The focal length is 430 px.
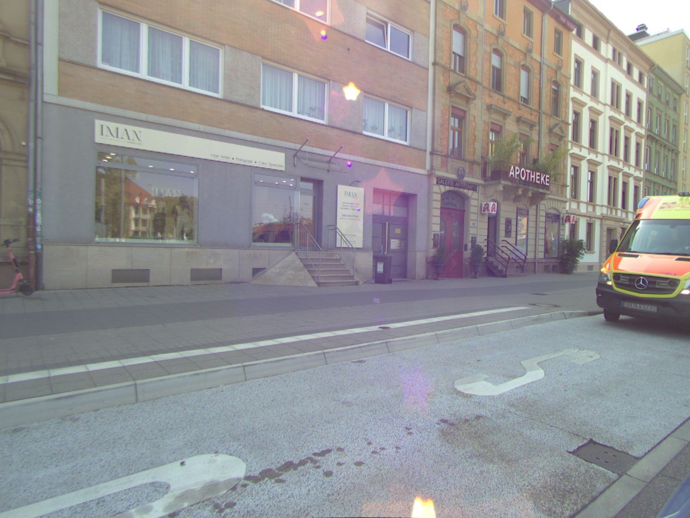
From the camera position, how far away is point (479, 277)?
1929 centimetres

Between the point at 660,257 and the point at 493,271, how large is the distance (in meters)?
14.7

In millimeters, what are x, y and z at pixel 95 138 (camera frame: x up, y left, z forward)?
(2923, 6300, 11122)

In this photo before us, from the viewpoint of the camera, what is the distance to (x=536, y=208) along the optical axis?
24.1 m

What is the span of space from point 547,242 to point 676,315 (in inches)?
737

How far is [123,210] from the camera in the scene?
2045 cm

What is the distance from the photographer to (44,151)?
34.6ft

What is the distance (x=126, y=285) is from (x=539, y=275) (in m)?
18.9

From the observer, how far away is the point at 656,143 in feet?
118

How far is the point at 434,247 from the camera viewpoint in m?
18.8

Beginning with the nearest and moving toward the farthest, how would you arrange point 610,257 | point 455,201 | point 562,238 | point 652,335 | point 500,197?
1. point 652,335
2. point 610,257
3. point 455,201
4. point 500,197
5. point 562,238

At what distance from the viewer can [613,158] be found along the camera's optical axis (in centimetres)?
3014

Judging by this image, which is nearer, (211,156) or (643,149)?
(211,156)

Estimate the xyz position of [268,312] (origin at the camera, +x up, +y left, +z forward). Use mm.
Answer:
(-977, 1456, 8235)

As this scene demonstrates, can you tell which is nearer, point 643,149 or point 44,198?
point 44,198

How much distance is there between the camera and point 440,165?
1874 cm

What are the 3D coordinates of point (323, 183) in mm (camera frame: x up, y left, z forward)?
(2584, 765, 15335)

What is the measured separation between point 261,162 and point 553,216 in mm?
18891

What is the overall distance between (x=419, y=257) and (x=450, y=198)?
339 centimetres

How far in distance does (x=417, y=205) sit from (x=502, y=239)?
6.51m

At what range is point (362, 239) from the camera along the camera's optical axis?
16410 mm

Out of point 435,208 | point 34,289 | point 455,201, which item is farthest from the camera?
point 455,201
